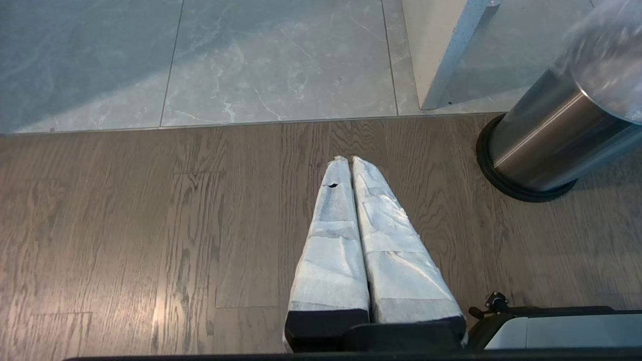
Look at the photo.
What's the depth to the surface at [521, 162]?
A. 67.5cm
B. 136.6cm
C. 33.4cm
A
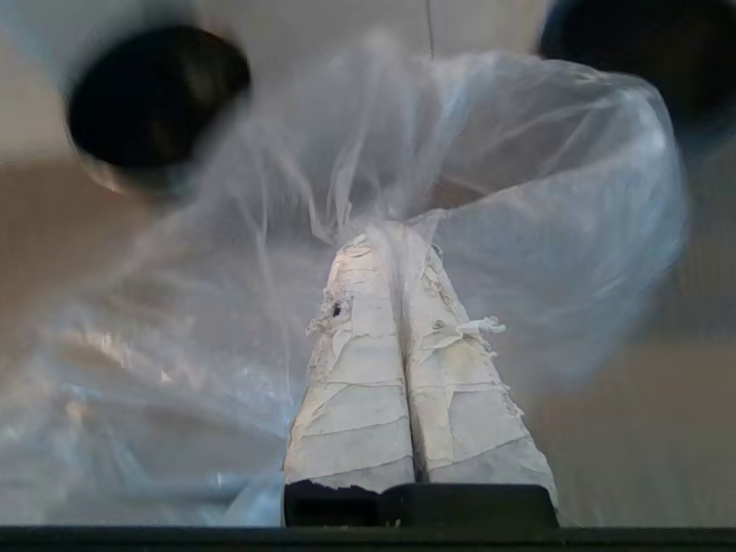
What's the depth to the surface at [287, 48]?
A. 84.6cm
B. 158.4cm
A
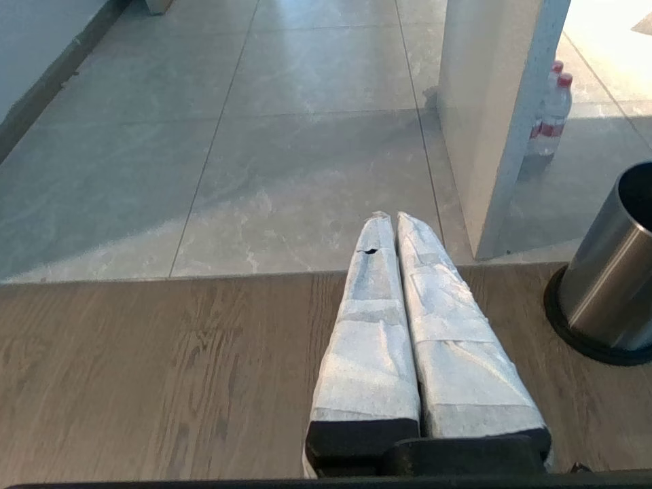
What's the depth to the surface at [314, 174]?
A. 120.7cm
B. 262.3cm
A
